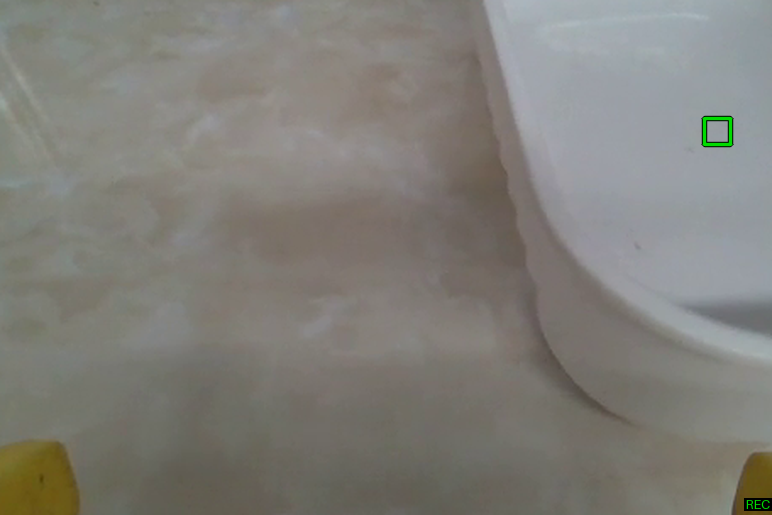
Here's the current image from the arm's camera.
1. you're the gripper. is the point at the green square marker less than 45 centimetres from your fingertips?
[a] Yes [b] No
a
